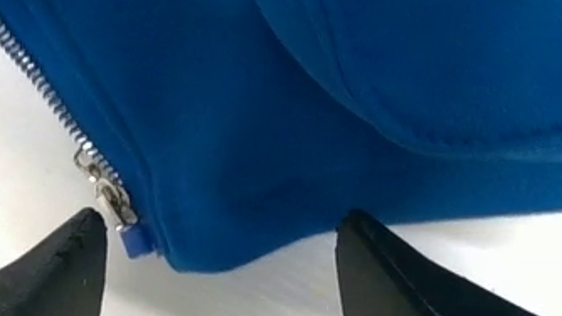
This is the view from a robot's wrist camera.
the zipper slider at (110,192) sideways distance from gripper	Left by 0.024 m
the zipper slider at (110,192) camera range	0.162 m
